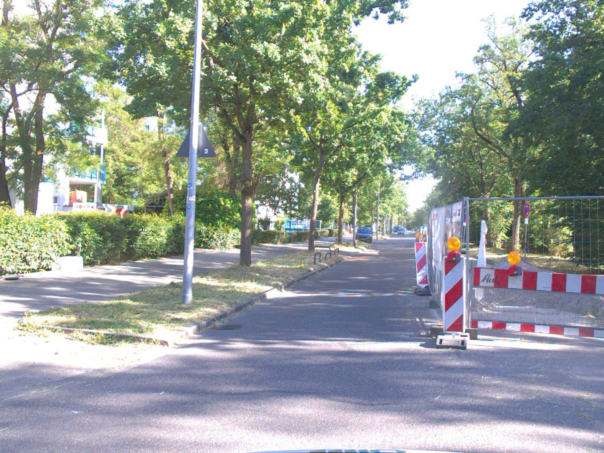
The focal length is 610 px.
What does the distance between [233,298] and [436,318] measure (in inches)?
166

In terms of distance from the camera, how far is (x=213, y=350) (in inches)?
322

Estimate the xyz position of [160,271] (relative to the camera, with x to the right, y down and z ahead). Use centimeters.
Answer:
(-427, 129, 1857)

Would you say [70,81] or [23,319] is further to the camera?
[70,81]

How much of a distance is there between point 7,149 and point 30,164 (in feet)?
4.27

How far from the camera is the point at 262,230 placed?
45.7 m

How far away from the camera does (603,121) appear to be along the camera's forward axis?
16321 mm

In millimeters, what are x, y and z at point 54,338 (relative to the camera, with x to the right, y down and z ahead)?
(-3433, 1474, 8621)

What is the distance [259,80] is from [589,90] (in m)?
8.42

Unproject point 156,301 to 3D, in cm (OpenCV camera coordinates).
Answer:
(-285, 140, 1208)

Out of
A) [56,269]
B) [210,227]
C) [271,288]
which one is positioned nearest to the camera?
[271,288]

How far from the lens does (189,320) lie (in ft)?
33.2

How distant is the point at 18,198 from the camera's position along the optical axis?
27494mm

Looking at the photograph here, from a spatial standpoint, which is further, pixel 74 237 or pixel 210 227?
pixel 210 227

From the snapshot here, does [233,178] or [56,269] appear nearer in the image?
[56,269]

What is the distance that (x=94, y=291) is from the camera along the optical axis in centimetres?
1344

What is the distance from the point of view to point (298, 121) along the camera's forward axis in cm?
2103

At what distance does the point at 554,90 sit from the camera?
17336 mm

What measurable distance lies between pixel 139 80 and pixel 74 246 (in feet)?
16.1

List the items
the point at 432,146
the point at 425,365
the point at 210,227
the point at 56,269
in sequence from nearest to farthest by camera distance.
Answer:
the point at 425,365
the point at 56,269
the point at 210,227
the point at 432,146

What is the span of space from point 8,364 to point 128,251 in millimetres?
14990

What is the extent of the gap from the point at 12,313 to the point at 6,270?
5328 mm

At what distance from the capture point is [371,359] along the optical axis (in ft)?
24.6
